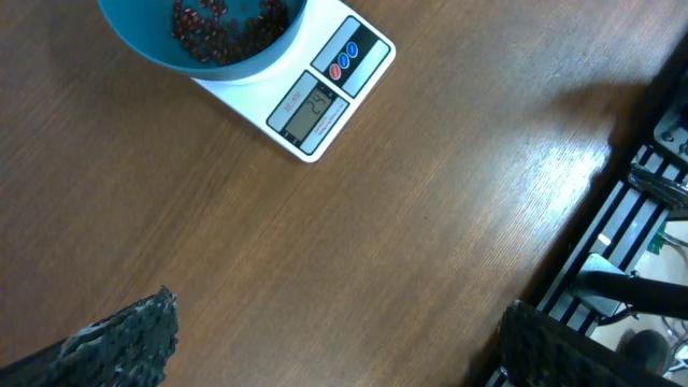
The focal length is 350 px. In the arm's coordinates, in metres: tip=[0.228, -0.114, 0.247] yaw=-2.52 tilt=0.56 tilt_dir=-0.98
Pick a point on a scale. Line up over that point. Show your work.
Scale: at (299, 100)
Spot straight below the gripper: (340, 255)
Error right in the picture ≈ -0.041 m
Error up in the picture ≈ 0.152 m
Picture right, in the arm's axes = (cos(yaw), sin(yaw)) = (cos(-2.52), sin(-2.52)) = (-0.813, -0.582)
Picture up, in the arm's axes = (-sin(yaw), cos(yaw)) = (0.582, -0.813)
Move = error right × picture right + error up × picture up = -0.041 × (-0.813, -0.582) + 0.152 × (0.582, -0.813) = (0.122, -0.100) m
Goal = tip + move = (0.228, -0.114) + (0.122, -0.100) = (0.350, -0.214) m
Distance to move = √(0.122² + (-0.100)²) = 0.158 m
Already lined up (within 0.02 m)? 0.158 ≥ 0.02, so no
